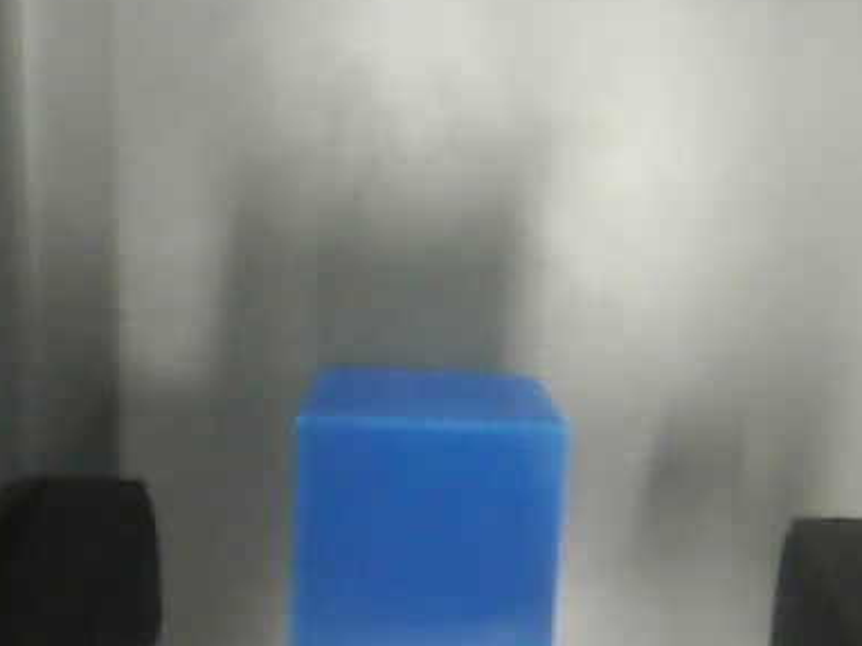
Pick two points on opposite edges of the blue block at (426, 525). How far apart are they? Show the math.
Physical size ≈ 3.3 cm
Opposite edges: (292, 521), (560, 529)
Size in the image = √((560 - 292)² + (529 - 521)²) = 268 px
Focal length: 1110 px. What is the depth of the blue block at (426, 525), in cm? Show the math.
Distance = focal length · physical size / size in the image = 1110 · 3.3 / 268 = 13.7 cm
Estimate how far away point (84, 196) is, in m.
0.16
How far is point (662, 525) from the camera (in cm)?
17.5
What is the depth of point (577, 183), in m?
0.17
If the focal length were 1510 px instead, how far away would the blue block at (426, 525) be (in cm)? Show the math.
Distance = focal length · physical size / size in the image = 1510 · 3.3 / 268 = 18.6 cm
